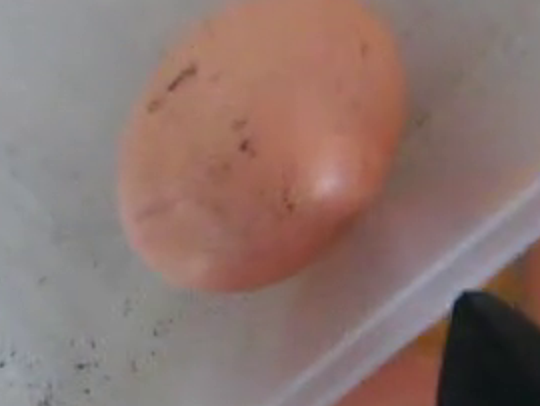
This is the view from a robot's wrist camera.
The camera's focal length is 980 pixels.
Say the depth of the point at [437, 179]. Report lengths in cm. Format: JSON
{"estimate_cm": 19.2}

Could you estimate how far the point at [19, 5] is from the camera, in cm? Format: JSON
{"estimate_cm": 19.2}

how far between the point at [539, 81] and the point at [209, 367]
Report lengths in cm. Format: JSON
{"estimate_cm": 9.0}

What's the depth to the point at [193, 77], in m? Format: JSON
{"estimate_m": 0.151}

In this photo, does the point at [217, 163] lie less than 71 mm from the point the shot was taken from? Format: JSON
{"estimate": false}

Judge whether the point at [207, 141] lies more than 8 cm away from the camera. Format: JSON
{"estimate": true}

